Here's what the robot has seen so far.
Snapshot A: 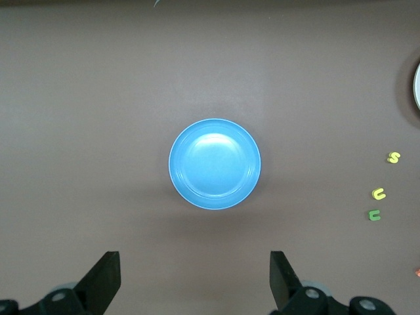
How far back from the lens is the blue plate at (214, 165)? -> Approximately 566 mm.
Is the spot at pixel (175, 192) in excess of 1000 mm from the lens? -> No.
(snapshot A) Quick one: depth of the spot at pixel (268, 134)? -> Approximately 564 mm.
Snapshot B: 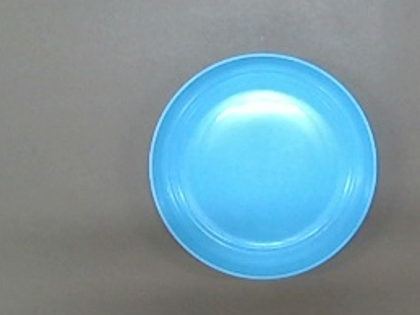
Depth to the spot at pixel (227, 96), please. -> Approximately 560 mm.
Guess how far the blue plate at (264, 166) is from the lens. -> Approximately 564 mm.
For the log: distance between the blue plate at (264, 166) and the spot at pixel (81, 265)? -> Approximately 193 mm.
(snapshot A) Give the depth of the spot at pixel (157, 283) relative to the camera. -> Approximately 598 mm.
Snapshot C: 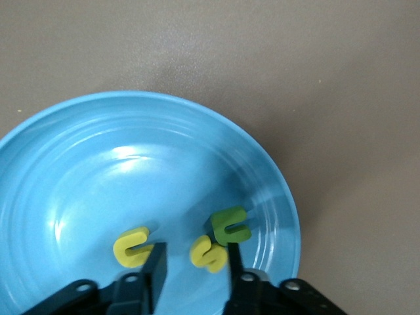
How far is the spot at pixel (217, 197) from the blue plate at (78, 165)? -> Approximately 90 mm.
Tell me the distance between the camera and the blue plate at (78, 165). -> Approximately 157 mm.
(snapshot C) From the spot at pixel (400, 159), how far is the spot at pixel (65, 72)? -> Approximately 230 mm.
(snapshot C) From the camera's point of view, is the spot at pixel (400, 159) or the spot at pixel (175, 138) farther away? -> The spot at pixel (400, 159).
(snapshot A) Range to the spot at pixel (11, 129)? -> Approximately 564 mm.
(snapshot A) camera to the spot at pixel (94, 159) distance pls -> Approximately 570 mm.
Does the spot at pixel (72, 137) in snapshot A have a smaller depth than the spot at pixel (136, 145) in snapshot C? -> No.
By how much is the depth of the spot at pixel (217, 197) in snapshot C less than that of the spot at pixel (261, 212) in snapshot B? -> 400 mm.
